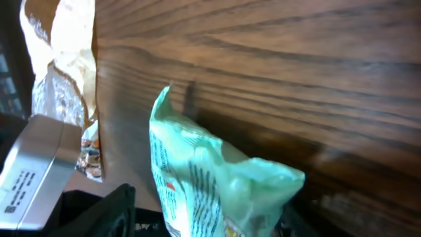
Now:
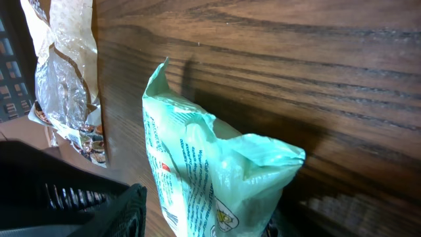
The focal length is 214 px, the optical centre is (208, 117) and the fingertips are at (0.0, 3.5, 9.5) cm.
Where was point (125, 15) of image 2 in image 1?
[126, 37]
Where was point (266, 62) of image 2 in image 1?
[257, 82]
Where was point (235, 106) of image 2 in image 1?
[234, 123]
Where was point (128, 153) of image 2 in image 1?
[125, 167]
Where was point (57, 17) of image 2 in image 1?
[58, 37]
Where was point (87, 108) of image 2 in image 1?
[84, 124]
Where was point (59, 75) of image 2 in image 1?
[57, 92]
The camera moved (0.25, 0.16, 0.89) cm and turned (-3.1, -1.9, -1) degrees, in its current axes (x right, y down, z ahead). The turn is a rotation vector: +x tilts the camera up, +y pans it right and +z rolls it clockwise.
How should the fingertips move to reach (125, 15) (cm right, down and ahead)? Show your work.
In image 1: (126, 37)
Lens distortion: small
Corrected for the turn = (126, 37) rotated by (3.1, 1.9, 1) degrees = (134, 23)
Disparity in x = 134 - 125 = 9 px, too small to triangulate
Depth by eye: about 14.2 cm
Right of the camera = (x - centre x) * depth / focal length = (125 - 208) * 14.2 / 214 = -5.5 cm
Down from the camera = (y - centre y) * depth / focal length = (15 - 117) * 14.2 / 214 = -6.8 cm
From the fingertips = (right, down, depth) - fingertips = (-5.5, -6.8, 14.2) - (0.0, 3.5, 9.5) = (-5.5, -10.3, 4.7) cm
Between the fingers? no
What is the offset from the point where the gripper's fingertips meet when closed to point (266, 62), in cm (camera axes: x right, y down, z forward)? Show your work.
In image 1: (257, 82)
Lens distortion: small
Corrected for the turn = (257, 82) rotated by (3.1, 1.9, 1) degrees = (266, 71)
Disparity in y = 71 - 62 = 9 px, too small to triangulate
Depth by eye: about 7.8 cm
Right of the camera = (x - centre x) * depth / focal length = (266 - 208) * 7.8 / 214 = 2.1 cm
Down from the camera = (y - centre y) * depth / focal length = (62 - 117) * 7.8 / 214 = -2.0 cm
From the fingertips = (right, down, depth) - fingertips = (2.1, -2.0, 7.8) - (0.0, 3.5, 9.5) = (2.1, -5.5, -1.7) cm
Between the fingers? no
